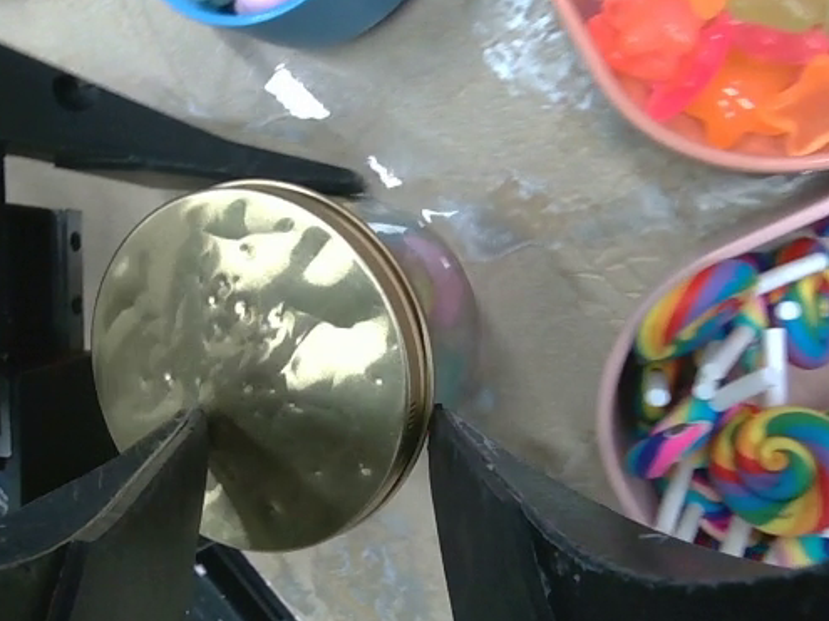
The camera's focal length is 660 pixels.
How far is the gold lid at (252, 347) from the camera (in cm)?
14.2
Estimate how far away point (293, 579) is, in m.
0.231
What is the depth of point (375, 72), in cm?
18.3
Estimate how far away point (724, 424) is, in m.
0.133
